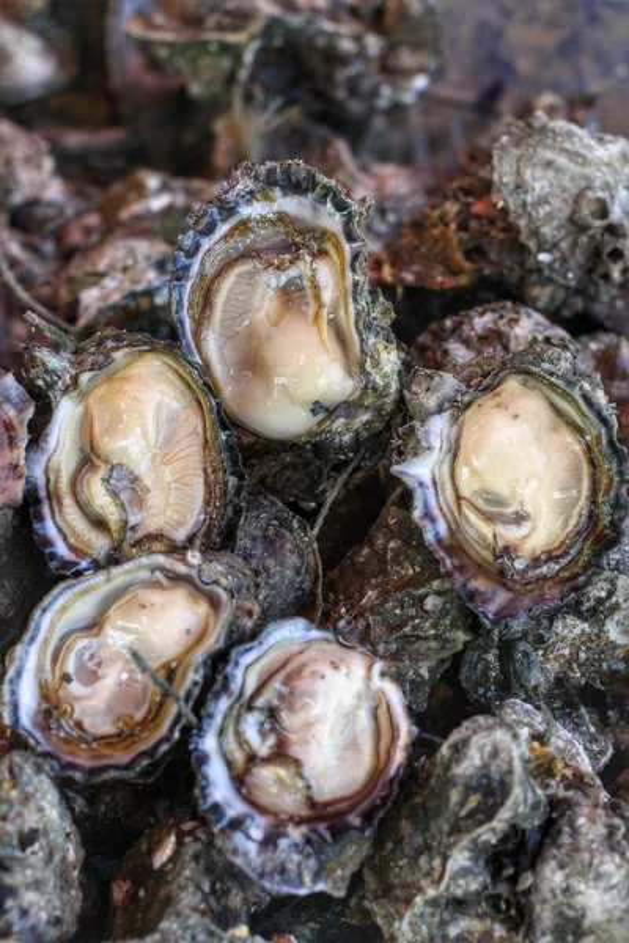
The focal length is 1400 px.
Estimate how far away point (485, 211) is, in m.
0.371
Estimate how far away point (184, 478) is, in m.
0.300
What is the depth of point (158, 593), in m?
0.281
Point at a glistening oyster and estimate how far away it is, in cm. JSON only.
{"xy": [286, 308], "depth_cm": 30.7}
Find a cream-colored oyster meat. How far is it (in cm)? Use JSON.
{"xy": [282, 335], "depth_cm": 30.7}
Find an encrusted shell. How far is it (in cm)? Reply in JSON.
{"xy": [302, 227], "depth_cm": 30.4}
